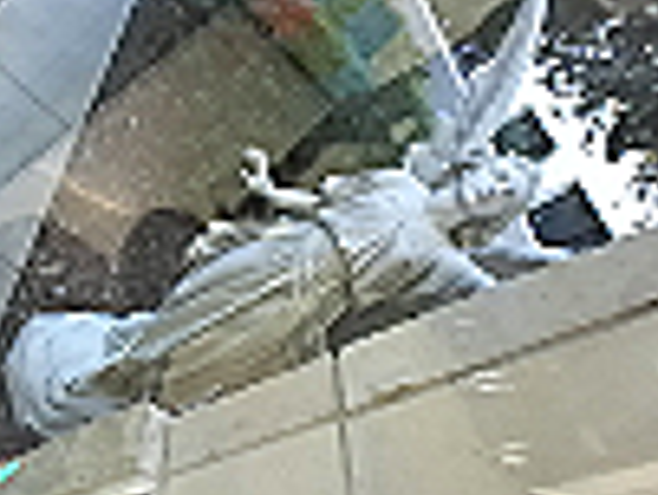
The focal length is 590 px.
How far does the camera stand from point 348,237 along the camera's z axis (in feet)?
3.295

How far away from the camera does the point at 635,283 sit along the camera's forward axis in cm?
50.9

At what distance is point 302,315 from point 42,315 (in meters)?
0.744

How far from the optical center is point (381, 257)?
3.269ft

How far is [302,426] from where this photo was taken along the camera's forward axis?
2.053ft

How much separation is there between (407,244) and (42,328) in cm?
85.6

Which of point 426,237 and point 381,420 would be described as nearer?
point 381,420

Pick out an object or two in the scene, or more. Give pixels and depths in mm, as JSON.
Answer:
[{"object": "tiled stone ledge", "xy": [250, 439], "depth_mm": 662}, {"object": "pale winged statue", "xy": [270, 283], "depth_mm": 1027}]

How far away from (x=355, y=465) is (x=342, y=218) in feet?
1.708

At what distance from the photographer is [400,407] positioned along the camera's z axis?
56.8cm

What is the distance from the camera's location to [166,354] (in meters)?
1.035

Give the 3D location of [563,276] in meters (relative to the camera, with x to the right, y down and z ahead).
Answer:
(0.204, 0.026, 0.546)

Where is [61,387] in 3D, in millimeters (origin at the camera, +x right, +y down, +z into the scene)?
(-556, 293, 1177)

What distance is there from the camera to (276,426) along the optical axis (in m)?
0.648

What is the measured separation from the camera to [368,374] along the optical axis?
60.9cm

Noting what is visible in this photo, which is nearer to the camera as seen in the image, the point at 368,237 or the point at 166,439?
the point at 166,439

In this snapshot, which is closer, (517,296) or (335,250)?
(517,296)

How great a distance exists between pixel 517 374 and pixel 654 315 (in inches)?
4.41
